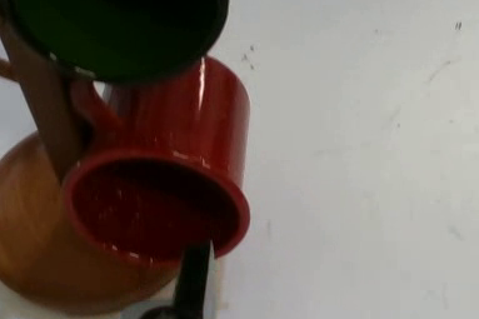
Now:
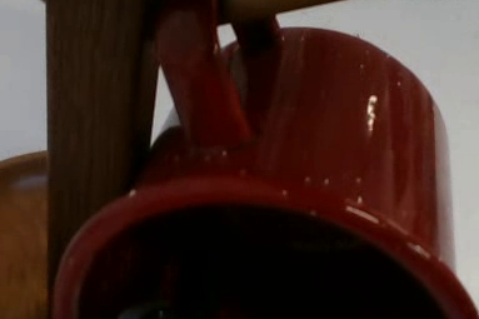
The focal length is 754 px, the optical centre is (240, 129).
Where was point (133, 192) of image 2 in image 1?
[78, 163]
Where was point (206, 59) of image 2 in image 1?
[93, 101]
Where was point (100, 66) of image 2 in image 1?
[52, 108]
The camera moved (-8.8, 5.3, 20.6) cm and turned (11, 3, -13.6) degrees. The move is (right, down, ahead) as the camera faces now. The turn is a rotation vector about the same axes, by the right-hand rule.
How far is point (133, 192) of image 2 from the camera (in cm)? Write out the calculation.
Same point in image 1: (78, 163)
Lens distortion: small
With the camera's turn undone = (78, 163) rotated by (-11, -3, 13.6) degrees = (11, 265)
Disparity in x = 11 - 133 = -122 px
Pixels from centre = 11 - 240 = -229 px
Depth = (focal length * move right - pixels from centre * move ahead) / disparity = (754 * (-8.8) - (-229) * 20.6) / (-122) = (-6635.2 - (-4717.4)) / (-122) = -1917.8 / (-122) = 15.7 cm
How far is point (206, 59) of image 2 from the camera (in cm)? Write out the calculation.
Same point in image 1: (93, 101)
Lens distortion: small
With the camera's turn undone = (93, 101) rotated by (-11, -3, 13.6) degrees = (44, 206)
Disparity in x = 44 - 206 = -162 px
Pixels from centre = 44 - 240 = -196 px
Depth = (focal length * move right - pixels from centre * move ahead) / disparity = (754 * (-8.8) - (-196) * 20.6) / (-162) = (-6635.2 - (-4037.6)) / (-162) = -2597.6 / (-162) = 16.0 cm
